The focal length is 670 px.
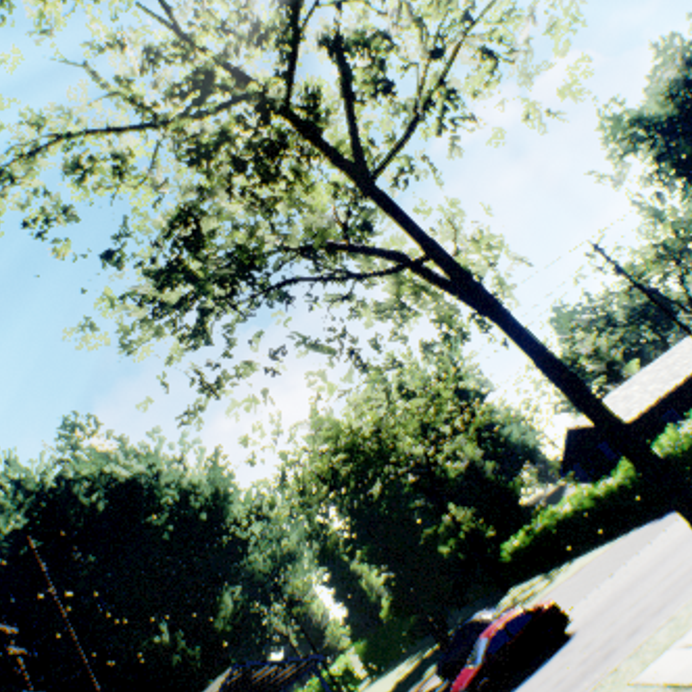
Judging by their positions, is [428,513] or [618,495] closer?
[618,495]

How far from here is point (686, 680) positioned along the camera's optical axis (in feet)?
42.3

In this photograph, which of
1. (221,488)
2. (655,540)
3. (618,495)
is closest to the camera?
(655,540)

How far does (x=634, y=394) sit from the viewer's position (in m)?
46.2

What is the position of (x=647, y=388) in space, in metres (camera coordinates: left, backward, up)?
(-19.40, -45.85, -2.56)

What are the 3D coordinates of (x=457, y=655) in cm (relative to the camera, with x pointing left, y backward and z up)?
(-512, -3355, -1466)

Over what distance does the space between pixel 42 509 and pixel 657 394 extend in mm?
43783

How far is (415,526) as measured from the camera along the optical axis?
61.8 meters

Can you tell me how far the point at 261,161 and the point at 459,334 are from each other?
869 centimetres

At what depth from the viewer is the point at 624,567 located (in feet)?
94.8

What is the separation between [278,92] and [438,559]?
5464 cm

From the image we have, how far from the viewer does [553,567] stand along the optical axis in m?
51.0

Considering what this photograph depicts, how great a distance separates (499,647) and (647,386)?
90.5 feet

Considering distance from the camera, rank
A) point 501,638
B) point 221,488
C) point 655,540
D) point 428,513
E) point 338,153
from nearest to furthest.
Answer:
point 338,153 → point 501,638 → point 655,540 → point 221,488 → point 428,513

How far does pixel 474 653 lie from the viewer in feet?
81.4

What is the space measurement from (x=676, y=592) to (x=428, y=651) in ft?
154

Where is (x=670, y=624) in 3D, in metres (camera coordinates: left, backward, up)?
(-7.46, -16.80, -6.42)

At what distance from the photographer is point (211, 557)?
65204 mm

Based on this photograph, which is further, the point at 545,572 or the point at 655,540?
the point at 545,572

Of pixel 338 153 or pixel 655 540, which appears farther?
pixel 655 540

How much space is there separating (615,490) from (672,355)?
1424 centimetres

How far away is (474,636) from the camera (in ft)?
109

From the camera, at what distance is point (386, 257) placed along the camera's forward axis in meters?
17.7
